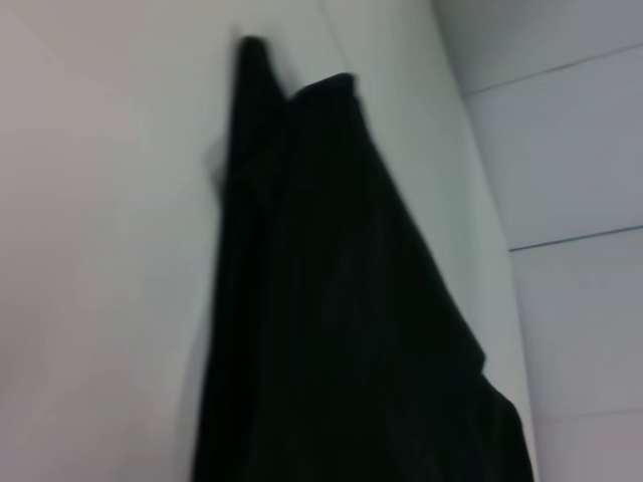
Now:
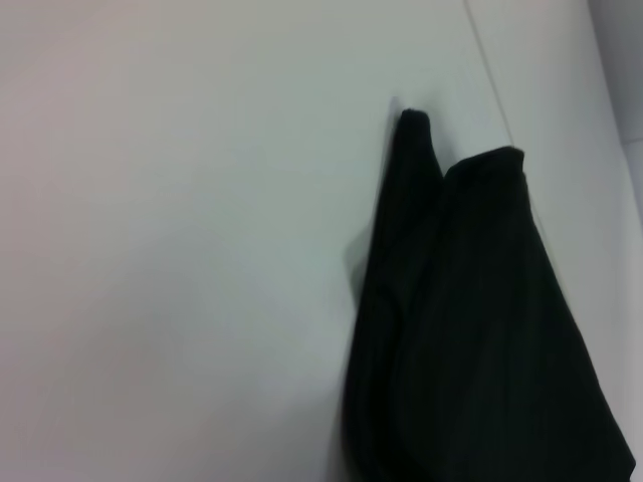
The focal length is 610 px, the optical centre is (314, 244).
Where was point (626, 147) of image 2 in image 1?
[465, 98]
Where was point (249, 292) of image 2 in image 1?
[114, 177]
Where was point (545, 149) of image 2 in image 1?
[386, 91]
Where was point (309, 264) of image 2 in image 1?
[169, 161]
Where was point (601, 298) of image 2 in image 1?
[449, 227]
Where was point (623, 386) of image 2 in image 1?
[475, 303]
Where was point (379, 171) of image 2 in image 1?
[227, 89]
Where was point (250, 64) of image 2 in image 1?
out of view
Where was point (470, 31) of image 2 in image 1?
out of view
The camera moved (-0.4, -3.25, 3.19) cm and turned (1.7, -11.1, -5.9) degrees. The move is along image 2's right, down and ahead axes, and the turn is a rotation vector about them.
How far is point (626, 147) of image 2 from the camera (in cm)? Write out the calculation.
Same point in image 1: (465, 98)
Lens distortion: small
With the camera's turn undone = (465, 98) rotated by (-1.7, 11.1, 5.9) degrees = (612, 131)
Disparity in y = 131 − 147 = -16 px
Pixels from centre = 131 − 244 = -113 px
Depth = (focal length × move down − pixels from centre × move ahead) / disparity = (610 × (-3.25) − (-113) × 3.19) / (-16) = (-1982.5 − (-360.47)) / (-16) = -1622.03 / (-16) = 101.4 cm
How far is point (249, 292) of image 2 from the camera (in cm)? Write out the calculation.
Same point in image 1: (114, 177)
Lens distortion: small
With the camera's turn undone = (114, 177) rotated by (-1.7, 11.1, 5.9) degrees = (245, 184)
Disparity in y = 184 − 292 = -108 px
Pixels from centre = 184 − 244 = -60 px
Depth = (focal length × move down − pixels from centre × move ahead) / disparity = (610 × (-3.25) − (-60) × 3.19) / (-108) = (-1982.5 − (-191.4)) / (-108) = -1791.1 / (-108) = 16.6 cm
